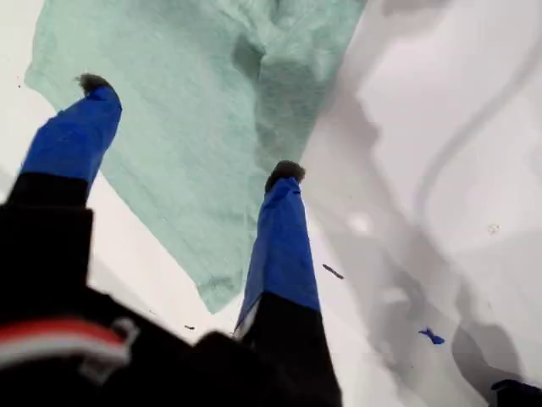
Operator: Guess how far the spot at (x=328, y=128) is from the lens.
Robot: 24.6 cm or so.
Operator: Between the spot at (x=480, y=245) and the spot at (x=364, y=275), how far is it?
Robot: 7.1 cm
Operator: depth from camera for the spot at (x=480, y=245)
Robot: 22.9 cm, roughly.
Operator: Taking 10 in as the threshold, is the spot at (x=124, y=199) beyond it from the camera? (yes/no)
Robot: yes
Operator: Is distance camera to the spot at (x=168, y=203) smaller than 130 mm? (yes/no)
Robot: no
